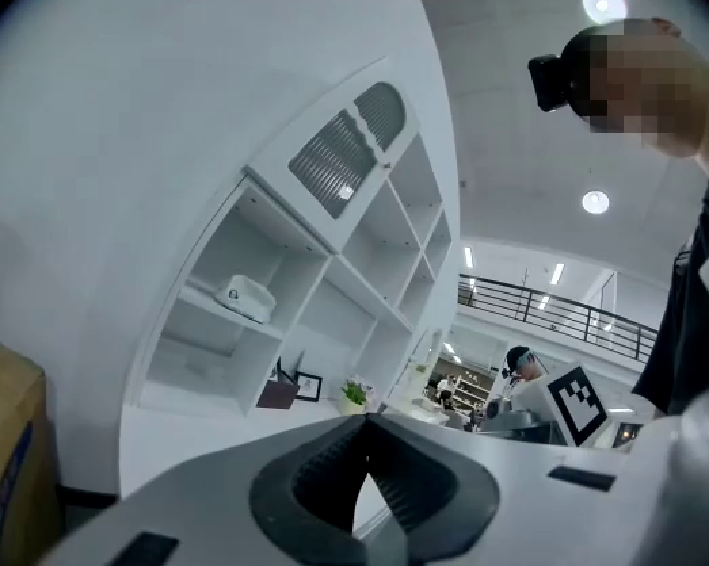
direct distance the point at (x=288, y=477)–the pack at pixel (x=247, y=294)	44.6 centimetres
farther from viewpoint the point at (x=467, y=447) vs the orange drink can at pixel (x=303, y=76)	No orange drink can in view
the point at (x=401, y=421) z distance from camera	8.7 centimetres
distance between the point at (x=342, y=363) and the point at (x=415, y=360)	98.4 centimetres
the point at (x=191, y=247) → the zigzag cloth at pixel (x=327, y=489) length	Not in frame
